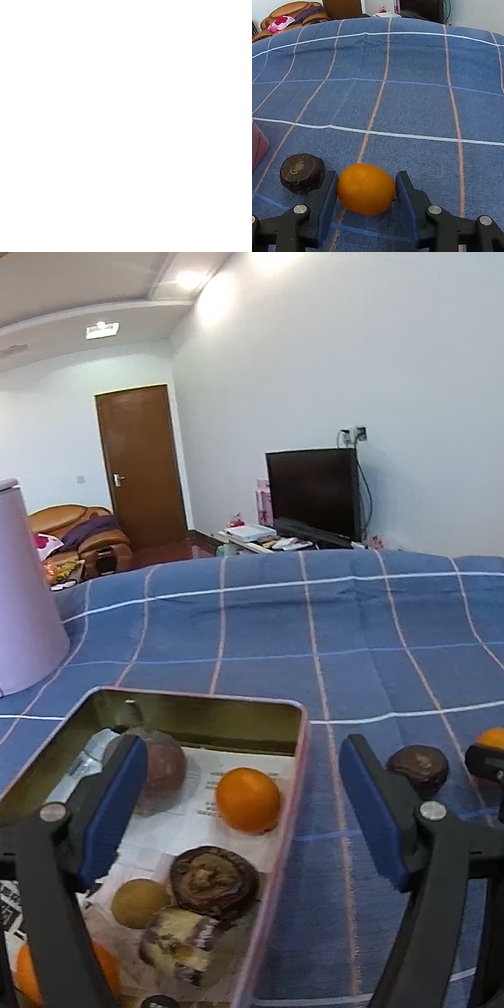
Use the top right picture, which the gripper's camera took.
Input: So how far is the small orange near (366,188) from the dark wrinkled fruit near (302,173)? Tell me briefly.
Output: approx 0.052 m
Input: Width across the small orange near (366,188), please. Tell me briefly.
Output: About 0.038 m.
Input: Could you check which is nearer to the camera, the dark wrinkled fruit near (302,173) or the small orange near (366,188)? Tell me briefly.
Output: Should be the small orange.
